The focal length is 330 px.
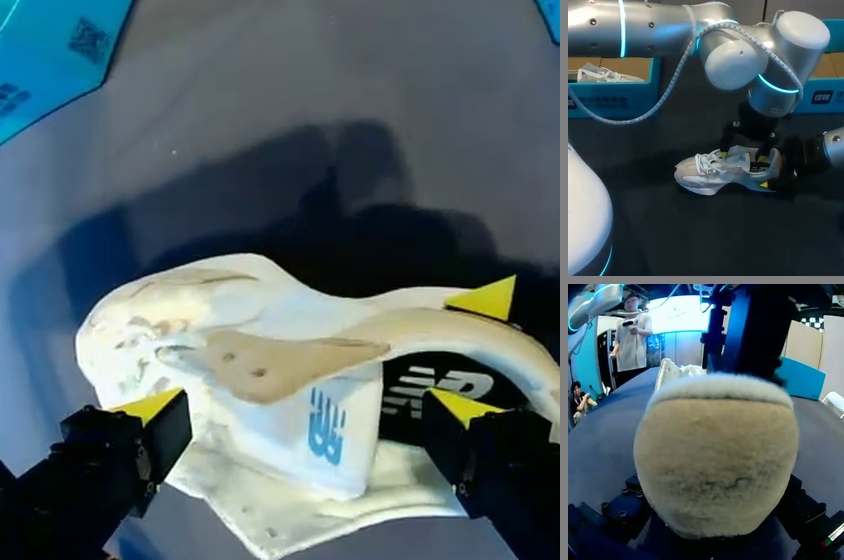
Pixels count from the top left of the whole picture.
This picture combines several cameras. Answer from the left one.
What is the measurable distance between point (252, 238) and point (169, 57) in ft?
0.61

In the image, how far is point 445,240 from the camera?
16.7 centimetres

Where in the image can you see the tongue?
(313, 420)

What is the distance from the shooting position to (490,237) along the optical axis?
0.519ft

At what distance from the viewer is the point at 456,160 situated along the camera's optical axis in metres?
0.16

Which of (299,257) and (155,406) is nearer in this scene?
(155,406)

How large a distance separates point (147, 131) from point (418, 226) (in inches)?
8.57

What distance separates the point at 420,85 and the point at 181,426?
0.722 feet

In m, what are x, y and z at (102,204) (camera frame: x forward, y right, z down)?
(0.251, -0.158, -0.064)

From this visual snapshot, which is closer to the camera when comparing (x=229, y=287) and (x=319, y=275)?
(x=229, y=287)

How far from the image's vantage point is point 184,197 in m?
0.22

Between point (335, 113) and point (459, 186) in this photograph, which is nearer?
point (459, 186)

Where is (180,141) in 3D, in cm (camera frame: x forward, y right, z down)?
(22.1, -7.7, -10.3)

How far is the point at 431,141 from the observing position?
16.6 centimetres

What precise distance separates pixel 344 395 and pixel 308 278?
0.11 meters

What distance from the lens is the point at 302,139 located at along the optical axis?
0.19 m

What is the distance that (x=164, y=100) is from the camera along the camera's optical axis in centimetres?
22.5

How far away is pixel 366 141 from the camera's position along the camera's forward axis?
0.18 meters
